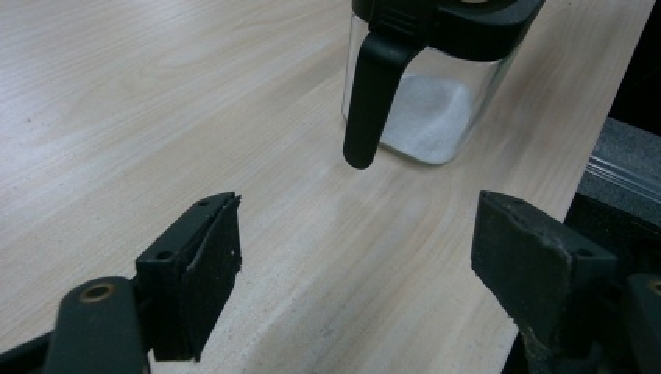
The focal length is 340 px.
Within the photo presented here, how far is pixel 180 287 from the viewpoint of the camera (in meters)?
0.065

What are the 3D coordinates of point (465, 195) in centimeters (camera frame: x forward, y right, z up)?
(17.9, 7.1, -0.4)

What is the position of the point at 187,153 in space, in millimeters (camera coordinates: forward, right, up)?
(185, -78, 19)

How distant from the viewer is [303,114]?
0.690ft

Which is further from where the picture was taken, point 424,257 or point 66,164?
point 66,164

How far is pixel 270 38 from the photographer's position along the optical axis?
0.865ft

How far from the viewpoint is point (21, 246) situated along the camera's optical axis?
147 mm

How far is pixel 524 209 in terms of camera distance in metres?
0.084

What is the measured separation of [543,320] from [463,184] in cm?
11.9

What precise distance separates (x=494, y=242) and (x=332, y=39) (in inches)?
8.89

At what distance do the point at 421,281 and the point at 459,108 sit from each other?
0.080 metres

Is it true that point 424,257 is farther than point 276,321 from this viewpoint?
Yes

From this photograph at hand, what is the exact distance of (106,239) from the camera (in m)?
0.151

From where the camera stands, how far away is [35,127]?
0.626ft

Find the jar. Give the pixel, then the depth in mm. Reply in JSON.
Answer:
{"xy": [429, 111], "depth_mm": 159}

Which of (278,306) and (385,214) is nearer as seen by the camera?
(278,306)

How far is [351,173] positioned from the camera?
18.3 cm

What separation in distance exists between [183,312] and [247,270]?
0.081m
